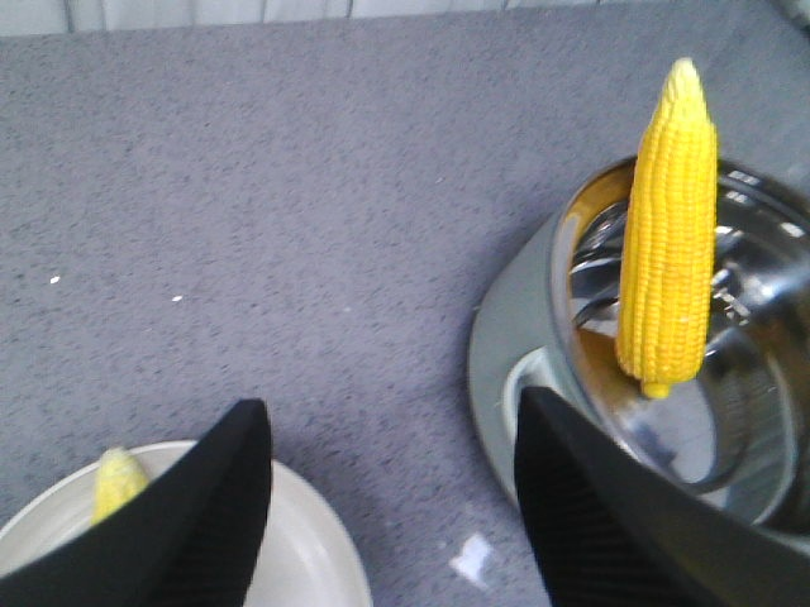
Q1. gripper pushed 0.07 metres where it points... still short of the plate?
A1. Yes

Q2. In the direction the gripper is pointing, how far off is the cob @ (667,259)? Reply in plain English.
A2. To be level with the cob @ (667,259), the gripper must still advance 0.212 metres.

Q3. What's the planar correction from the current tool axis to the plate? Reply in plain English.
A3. To line the gripper up with the plate, it should move 0.043 metres to the left and 0.195 metres down.

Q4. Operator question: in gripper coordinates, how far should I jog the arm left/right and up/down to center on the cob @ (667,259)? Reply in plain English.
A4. To line the gripper up with the cob @ (667,259) in its own frame, it should move 0.150 metres to the right and 0.044 metres down.

